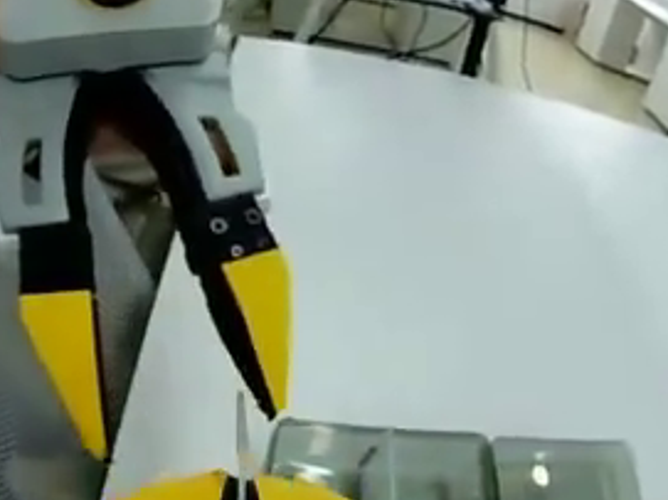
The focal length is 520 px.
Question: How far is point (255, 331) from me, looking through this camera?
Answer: 152 mm

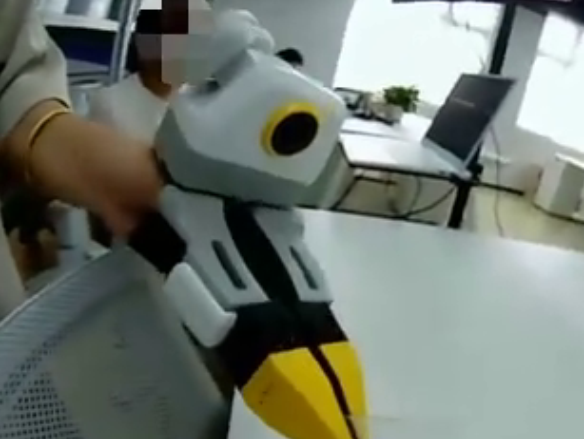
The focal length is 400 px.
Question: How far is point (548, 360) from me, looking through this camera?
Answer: 381 mm

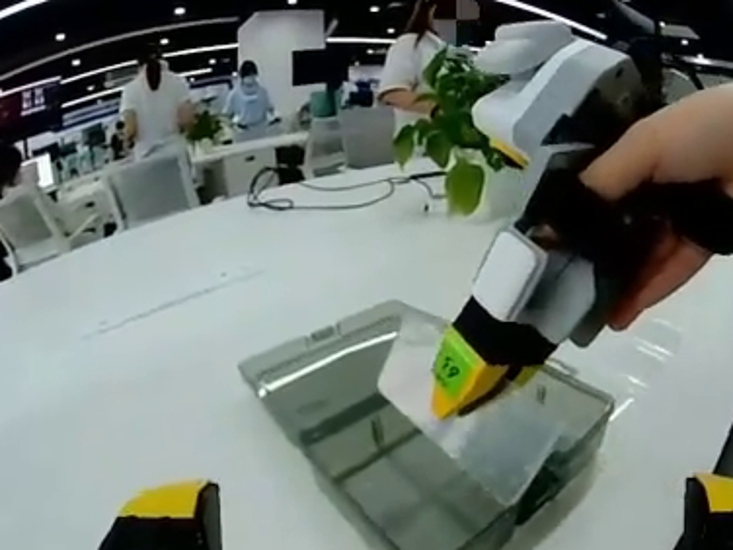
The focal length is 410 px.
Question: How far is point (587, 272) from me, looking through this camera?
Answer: 136 mm

